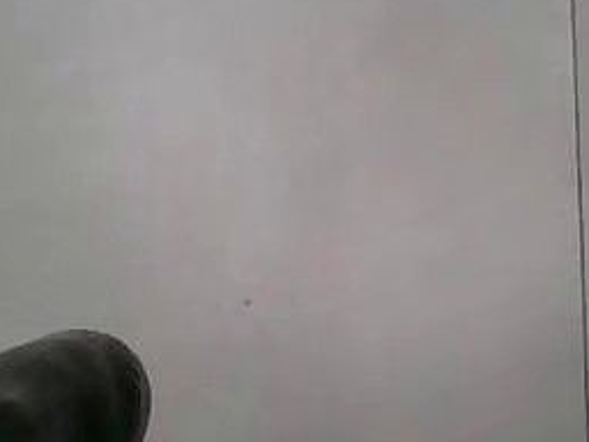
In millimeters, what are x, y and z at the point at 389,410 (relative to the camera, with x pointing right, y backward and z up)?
(65, -624, -129)

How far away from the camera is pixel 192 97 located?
26.00 inches

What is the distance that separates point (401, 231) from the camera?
636 mm

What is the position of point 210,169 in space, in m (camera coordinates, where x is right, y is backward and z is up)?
(-0.057, -0.654, 0.035)

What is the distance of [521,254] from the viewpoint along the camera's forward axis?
2.056 ft

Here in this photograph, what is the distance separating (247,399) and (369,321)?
3.89 inches

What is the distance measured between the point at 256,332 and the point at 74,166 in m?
0.171

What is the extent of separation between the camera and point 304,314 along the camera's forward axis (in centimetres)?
63.7

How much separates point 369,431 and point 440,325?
0.284 feet

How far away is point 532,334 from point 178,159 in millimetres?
271

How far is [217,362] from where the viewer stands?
0.640 metres

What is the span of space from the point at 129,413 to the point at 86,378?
0.011 m

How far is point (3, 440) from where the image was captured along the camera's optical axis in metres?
0.073

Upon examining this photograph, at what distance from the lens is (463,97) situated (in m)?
0.640

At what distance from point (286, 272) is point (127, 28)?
0.204 meters

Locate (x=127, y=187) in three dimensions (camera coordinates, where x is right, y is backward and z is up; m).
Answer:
(-0.114, -0.658, 0.022)

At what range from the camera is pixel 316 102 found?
0.651 meters

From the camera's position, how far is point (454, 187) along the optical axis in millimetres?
635
